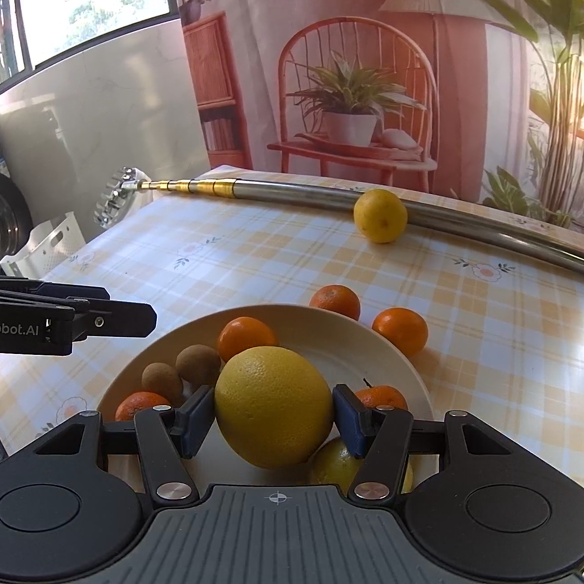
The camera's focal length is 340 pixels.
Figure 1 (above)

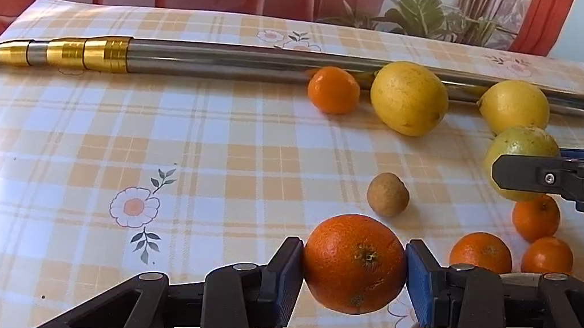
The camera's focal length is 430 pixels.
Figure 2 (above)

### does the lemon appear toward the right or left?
right

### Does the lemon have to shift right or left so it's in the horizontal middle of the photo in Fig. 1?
left

